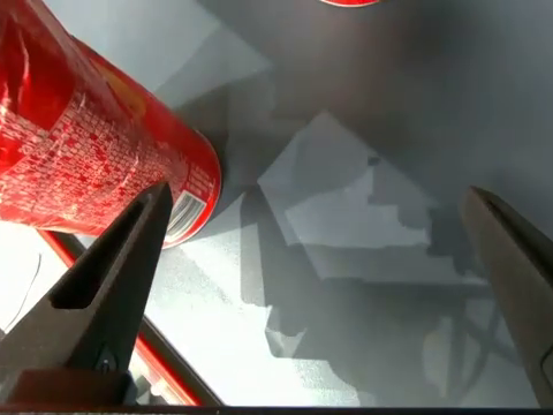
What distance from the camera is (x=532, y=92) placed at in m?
0.201

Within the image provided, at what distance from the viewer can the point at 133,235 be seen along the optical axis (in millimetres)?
94

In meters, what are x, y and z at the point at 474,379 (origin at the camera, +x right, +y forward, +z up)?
(0.094, 0.174, -0.082)

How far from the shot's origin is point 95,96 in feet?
0.350

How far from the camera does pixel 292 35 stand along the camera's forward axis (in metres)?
0.227

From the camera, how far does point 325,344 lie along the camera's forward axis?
185 millimetres

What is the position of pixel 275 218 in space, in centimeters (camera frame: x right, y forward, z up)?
(0.0, 20.2, -0.6)

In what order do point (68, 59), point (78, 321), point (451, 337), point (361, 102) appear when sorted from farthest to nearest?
point (361, 102)
point (451, 337)
point (68, 59)
point (78, 321)

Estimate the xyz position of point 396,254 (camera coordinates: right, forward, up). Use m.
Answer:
(0.062, 0.191, -0.024)

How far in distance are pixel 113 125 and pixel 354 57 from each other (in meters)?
0.154

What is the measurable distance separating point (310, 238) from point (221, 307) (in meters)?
0.058

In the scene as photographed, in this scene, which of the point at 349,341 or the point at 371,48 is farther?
the point at 371,48

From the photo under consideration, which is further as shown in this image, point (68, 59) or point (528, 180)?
point (528, 180)

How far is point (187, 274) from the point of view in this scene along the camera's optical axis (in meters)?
0.201

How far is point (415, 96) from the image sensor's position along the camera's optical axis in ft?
0.686

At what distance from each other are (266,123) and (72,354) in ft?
0.552

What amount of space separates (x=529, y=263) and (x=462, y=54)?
0.553 feet

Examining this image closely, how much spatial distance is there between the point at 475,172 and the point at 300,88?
0.107 m

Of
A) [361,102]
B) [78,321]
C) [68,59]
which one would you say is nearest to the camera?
[78,321]

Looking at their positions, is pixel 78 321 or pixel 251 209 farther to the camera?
pixel 251 209

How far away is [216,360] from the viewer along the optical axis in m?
0.189

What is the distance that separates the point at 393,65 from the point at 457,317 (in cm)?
14.3

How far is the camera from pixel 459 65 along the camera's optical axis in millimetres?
210
